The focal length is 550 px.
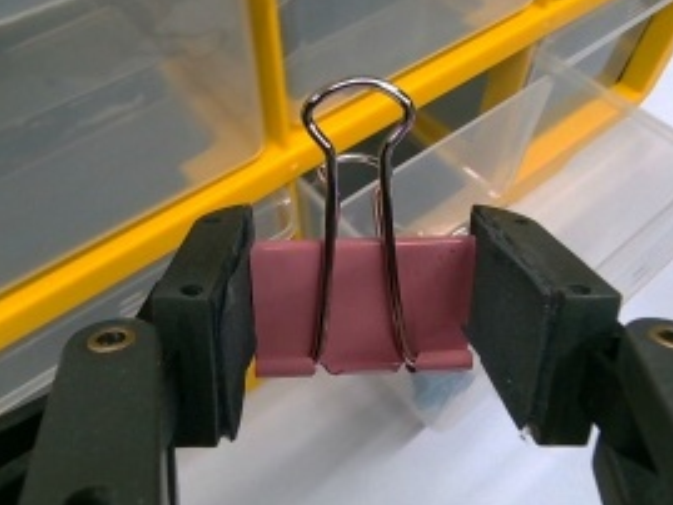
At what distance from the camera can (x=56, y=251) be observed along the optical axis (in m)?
0.136

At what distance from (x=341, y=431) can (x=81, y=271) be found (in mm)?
136

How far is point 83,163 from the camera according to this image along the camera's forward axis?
0.126 m

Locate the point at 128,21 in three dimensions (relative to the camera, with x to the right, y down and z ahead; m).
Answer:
(-0.043, -0.048, 0.111)

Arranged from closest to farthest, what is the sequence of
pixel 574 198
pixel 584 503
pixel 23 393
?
1. pixel 23 393
2. pixel 584 503
3. pixel 574 198

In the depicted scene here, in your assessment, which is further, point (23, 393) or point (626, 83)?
point (626, 83)

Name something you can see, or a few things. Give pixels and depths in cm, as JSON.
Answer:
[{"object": "pink binder clip", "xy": [364, 303], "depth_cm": 9.4}, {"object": "yellow organizer", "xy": [171, 218], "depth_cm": 15.1}]

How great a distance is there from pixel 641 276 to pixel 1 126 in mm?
173

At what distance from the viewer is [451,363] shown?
0.096 metres

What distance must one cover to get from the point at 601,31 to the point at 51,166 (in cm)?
22.5

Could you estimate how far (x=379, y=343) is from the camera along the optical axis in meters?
0.095

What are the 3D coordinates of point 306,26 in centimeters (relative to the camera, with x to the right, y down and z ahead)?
(-0.8, -6.0, 14.3)

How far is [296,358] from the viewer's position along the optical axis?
9.3 cm

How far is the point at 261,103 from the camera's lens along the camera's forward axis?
0.150m

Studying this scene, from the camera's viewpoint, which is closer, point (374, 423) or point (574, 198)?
point (374, 423)

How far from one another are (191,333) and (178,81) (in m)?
0.079

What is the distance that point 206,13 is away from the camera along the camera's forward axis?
4.78 inches

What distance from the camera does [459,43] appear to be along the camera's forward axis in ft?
0.634
